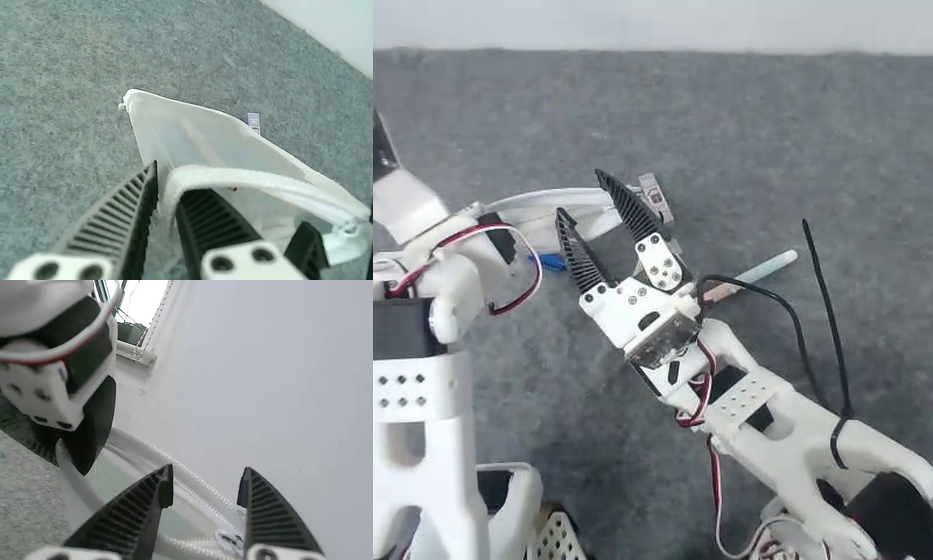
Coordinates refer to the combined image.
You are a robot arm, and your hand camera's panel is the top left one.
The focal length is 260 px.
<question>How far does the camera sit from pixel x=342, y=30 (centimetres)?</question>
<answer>about 43.3 centimeters</answer>
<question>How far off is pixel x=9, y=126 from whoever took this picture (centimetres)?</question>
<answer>about 27.1 centimeters</answer>
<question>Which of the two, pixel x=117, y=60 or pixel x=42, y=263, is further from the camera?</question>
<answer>pixel x=117, y=60</answer>
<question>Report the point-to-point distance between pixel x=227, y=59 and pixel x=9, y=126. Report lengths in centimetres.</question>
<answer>about 29.0 centimeters</answer>
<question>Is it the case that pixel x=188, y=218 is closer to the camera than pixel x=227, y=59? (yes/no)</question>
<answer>yes</answer>
